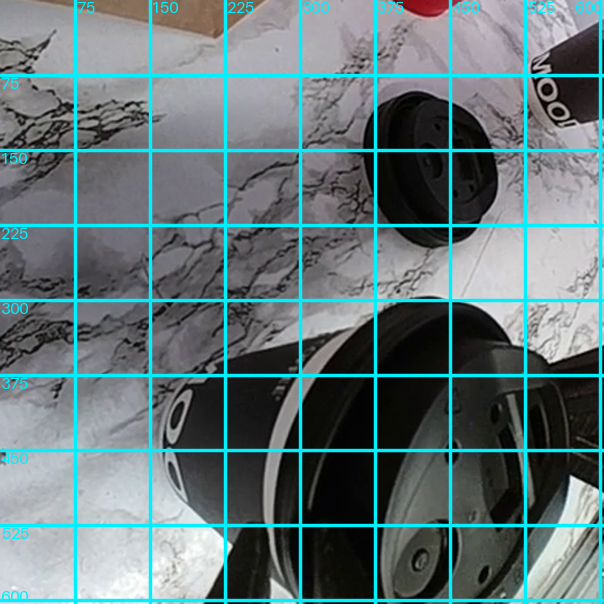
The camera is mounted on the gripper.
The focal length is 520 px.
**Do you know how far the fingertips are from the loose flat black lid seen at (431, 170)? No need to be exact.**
216 mm

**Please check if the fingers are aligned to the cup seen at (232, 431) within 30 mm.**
yes

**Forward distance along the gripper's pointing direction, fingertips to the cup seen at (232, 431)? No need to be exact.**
35 mm

